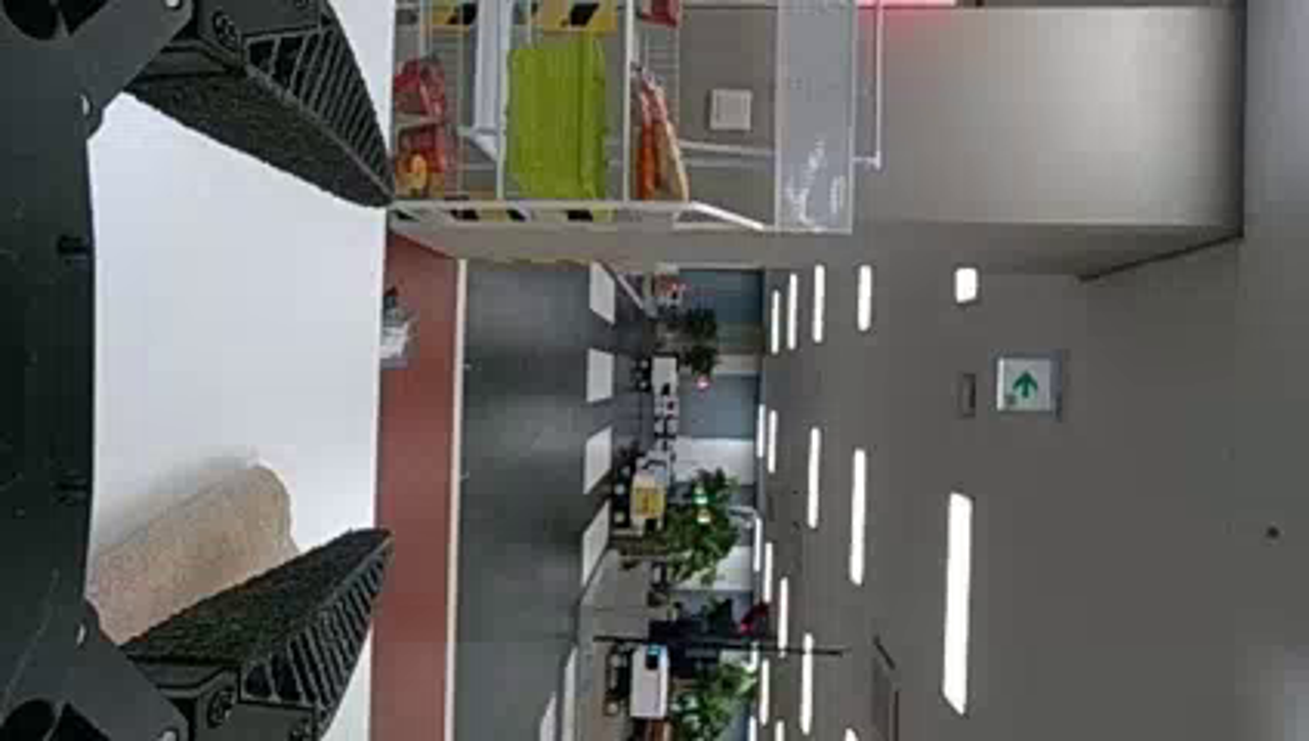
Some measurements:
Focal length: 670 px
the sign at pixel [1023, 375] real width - 0.25 m
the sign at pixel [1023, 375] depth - 2.93 m
